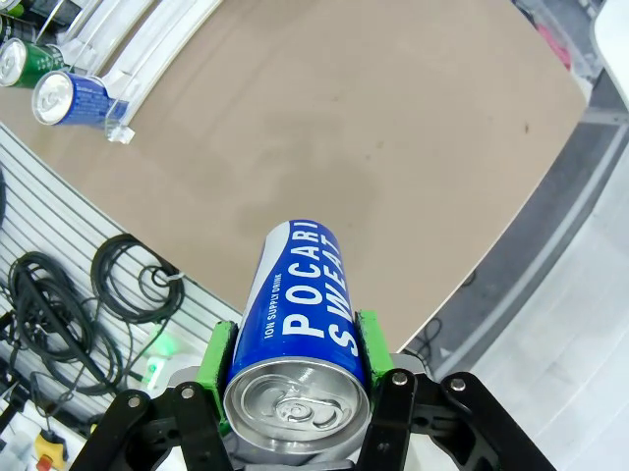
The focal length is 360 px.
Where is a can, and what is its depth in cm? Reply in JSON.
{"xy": [296, 399], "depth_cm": 10.9}
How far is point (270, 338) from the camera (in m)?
0.112
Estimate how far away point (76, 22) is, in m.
0.328
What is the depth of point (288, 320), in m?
0.119
